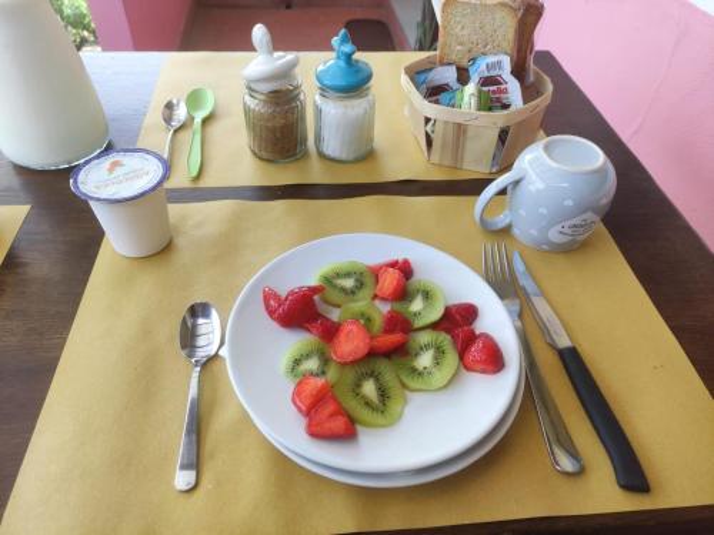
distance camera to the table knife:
51.3 cm
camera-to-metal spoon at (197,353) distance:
52.8 cm
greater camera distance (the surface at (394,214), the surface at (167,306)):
the surface at (394,214)
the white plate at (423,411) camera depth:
48.2 cm
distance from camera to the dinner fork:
51.4 cm
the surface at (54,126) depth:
64.7 cm
